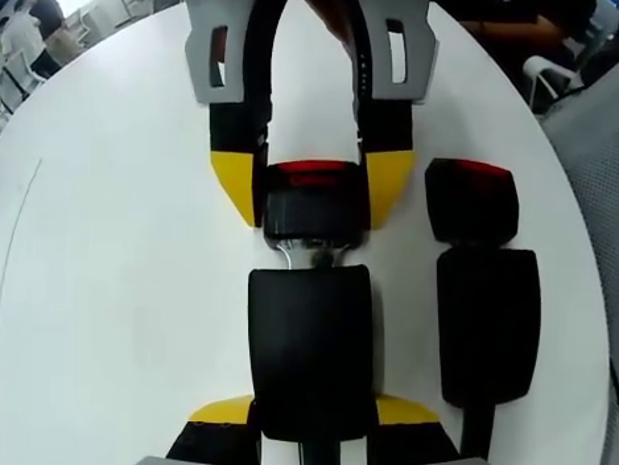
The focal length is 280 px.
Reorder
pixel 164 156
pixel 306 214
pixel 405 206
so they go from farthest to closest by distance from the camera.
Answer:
pixel 164 156
pixel 405 206
pixel 306 214

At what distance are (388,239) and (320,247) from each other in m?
0.040

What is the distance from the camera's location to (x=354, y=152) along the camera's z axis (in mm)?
169

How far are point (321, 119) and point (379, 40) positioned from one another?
98 millimetres

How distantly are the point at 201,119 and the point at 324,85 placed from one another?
0.099m

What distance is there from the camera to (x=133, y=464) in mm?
100

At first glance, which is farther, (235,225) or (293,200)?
(235,225)

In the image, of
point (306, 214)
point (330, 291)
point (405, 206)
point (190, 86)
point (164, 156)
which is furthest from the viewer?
point (190, 86)

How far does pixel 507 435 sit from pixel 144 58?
20.13 inches

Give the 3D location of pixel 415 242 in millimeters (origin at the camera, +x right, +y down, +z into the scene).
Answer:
(56, 5, 142)

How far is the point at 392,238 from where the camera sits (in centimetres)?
14.4

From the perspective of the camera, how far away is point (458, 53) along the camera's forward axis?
220 mm

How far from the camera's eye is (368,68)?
0.095 metres

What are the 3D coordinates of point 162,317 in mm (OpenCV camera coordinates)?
(-83, 46, 137)

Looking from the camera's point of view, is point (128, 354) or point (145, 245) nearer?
point (128, 354)

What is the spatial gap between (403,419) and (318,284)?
5.9 centimetres

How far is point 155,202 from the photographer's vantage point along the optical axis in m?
0.168

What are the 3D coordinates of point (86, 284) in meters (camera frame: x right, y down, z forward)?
(-0.159, 0.032, 0.150)

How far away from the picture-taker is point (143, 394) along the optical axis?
0.119 m

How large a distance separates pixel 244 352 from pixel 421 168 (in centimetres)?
14.6

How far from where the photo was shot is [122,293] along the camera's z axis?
14.5 cm

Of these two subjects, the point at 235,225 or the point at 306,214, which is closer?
the point at 306,214

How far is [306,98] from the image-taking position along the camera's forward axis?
0.194 metres
